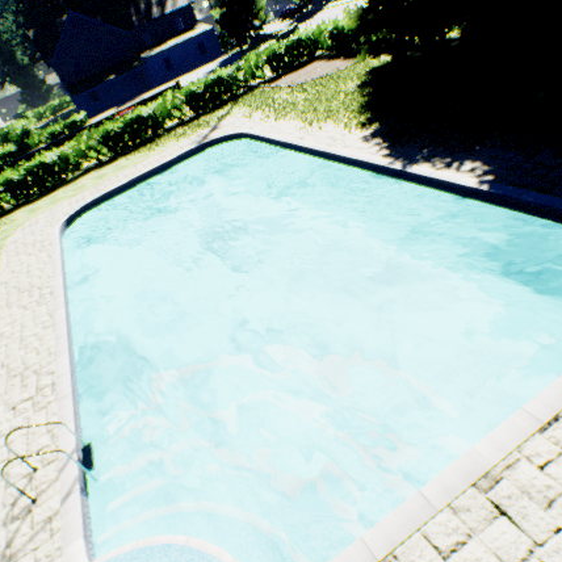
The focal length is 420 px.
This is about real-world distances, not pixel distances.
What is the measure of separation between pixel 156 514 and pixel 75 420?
2.90 metres

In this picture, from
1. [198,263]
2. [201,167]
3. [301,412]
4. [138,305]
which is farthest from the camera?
[201,167]

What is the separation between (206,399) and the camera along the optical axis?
9715 mm

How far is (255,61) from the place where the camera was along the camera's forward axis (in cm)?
2854

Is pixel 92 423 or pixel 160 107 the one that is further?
pixel 160 107

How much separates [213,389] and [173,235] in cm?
1220

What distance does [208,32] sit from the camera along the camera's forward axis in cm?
5489

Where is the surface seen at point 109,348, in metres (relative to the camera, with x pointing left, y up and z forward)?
(5.86, -2.30, 14.16)

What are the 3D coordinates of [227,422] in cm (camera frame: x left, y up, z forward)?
(115, -302, 896)

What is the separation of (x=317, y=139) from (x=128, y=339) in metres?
10.0

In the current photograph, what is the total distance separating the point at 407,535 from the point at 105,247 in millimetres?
20002

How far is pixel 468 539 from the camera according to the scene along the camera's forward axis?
4.40 metres

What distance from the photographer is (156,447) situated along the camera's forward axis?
29.7 feet

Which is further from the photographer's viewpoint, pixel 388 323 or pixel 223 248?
pixel 223 248

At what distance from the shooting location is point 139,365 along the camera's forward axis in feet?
41.5

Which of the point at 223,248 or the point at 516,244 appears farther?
the point at 223,248

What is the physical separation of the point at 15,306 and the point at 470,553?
13842mm

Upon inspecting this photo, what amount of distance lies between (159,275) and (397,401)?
40.1ft

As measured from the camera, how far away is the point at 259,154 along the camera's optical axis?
20.5 m

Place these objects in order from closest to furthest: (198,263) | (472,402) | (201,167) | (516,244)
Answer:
(472,402) → (516,244) → (198,263) → (201,167)

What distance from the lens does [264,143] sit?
1920 centimetres

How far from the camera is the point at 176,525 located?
6.05 metres

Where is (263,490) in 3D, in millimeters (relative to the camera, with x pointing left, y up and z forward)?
(282, -3208, 6432)
